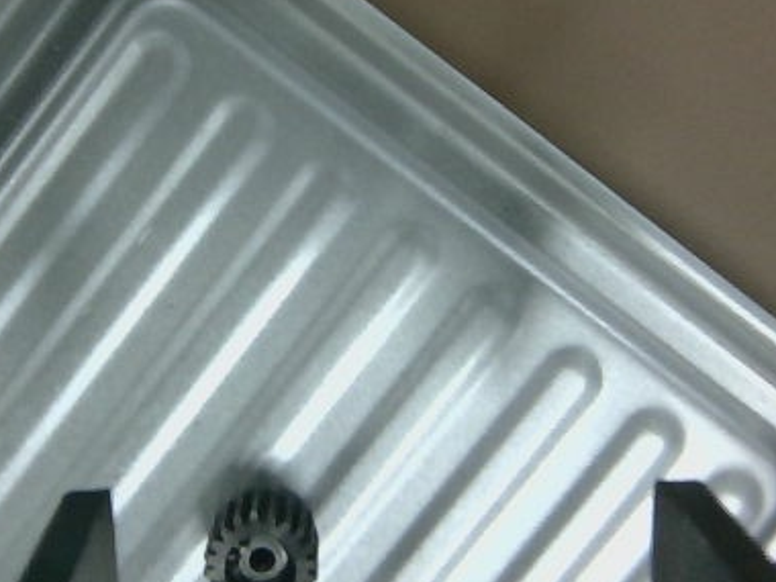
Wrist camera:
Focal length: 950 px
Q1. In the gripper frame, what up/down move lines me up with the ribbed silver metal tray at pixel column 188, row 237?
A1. 4.2 centimeters up.

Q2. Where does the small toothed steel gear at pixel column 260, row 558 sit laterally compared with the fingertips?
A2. 2.1 centimeters to the left.

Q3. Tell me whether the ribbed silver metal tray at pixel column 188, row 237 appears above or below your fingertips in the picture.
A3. Above.

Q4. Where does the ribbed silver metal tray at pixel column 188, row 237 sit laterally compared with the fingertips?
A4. 3.5 centimeters to the left.

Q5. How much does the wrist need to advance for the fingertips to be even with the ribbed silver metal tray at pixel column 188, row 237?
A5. About 2.7 centimeters.

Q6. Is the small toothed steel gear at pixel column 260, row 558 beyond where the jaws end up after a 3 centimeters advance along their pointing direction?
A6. No.

